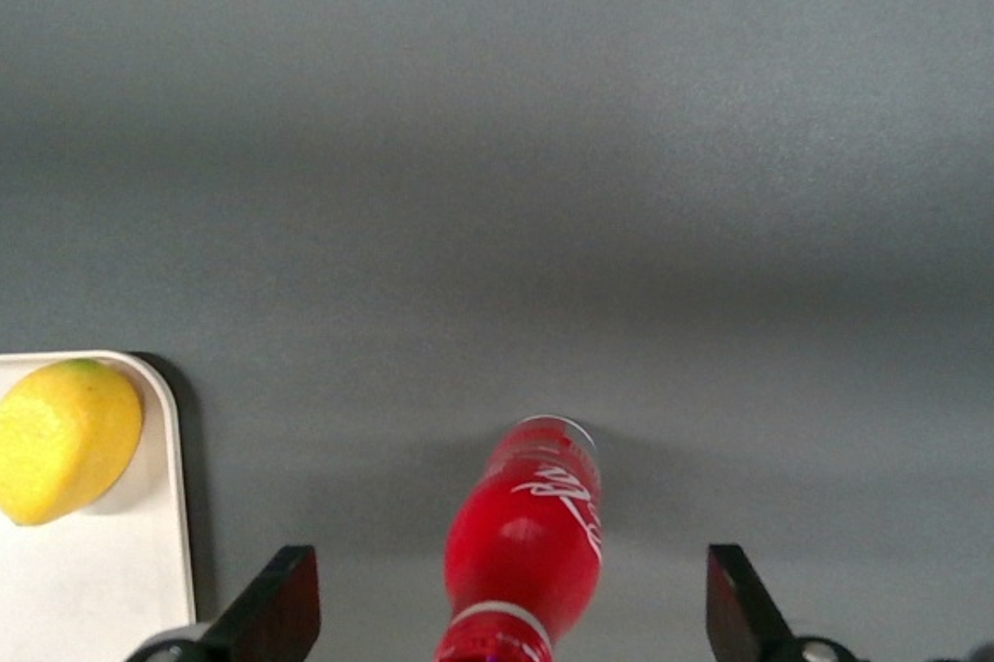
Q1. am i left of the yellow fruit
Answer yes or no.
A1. No.

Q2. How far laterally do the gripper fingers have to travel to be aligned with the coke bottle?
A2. 2 mm to the right to line up with the coke bottle.

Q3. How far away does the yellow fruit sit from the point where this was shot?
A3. Depth: 279 mm.

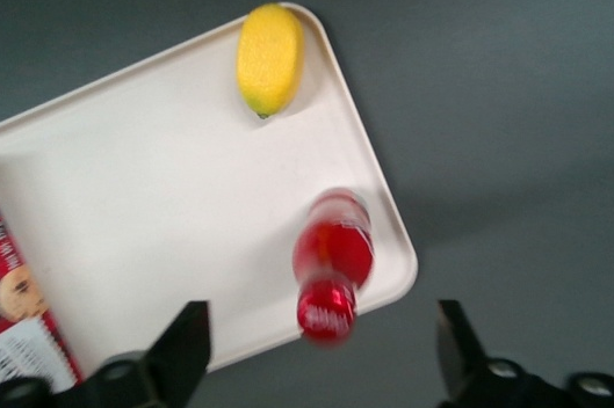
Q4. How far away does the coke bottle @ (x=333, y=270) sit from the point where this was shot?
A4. Depth: 237 mm.

